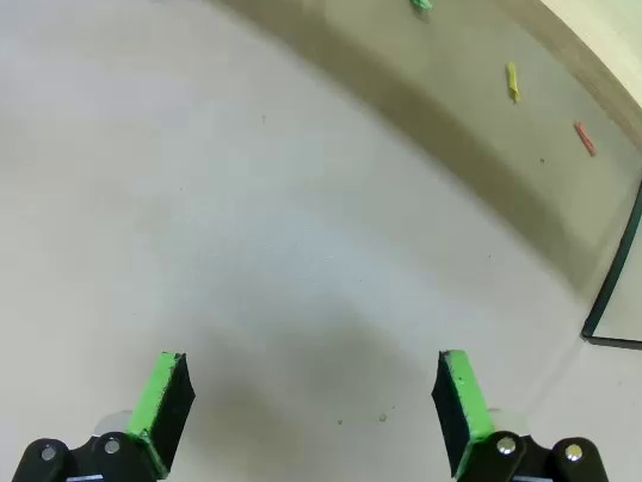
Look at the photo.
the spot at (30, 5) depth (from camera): 23 centimeters.
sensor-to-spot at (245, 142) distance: 25 centimeters.
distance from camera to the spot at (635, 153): 31 centimeters.
